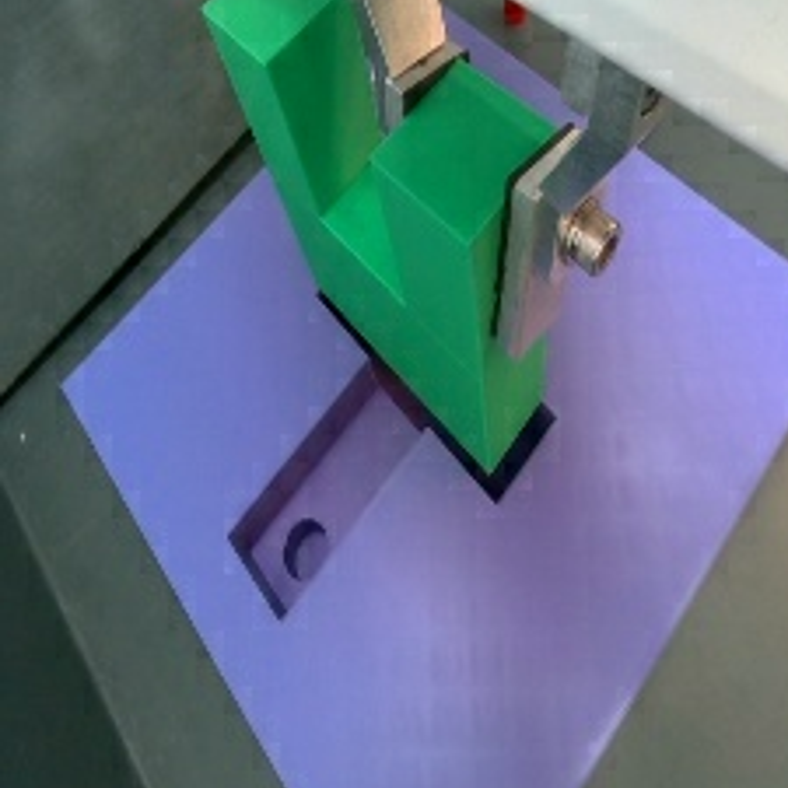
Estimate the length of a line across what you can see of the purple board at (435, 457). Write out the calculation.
Actual size ~ 23.1 cm
Edges: (177, 264), (670, 633)
Apparent size = sqrt((670 - 177)**2 + (633 - 264)**2) = 616 px
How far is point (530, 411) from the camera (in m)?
0.197
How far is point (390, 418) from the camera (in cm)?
23.4
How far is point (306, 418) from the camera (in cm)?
21.7
